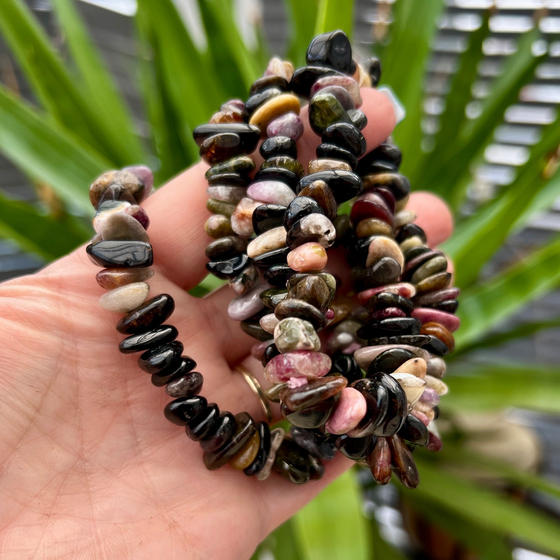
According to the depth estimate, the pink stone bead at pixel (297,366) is 0.137m from the camera.
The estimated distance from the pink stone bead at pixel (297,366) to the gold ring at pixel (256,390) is 0.039m.
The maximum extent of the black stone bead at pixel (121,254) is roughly 0.014m.
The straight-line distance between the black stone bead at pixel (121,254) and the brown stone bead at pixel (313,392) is 0.049m.
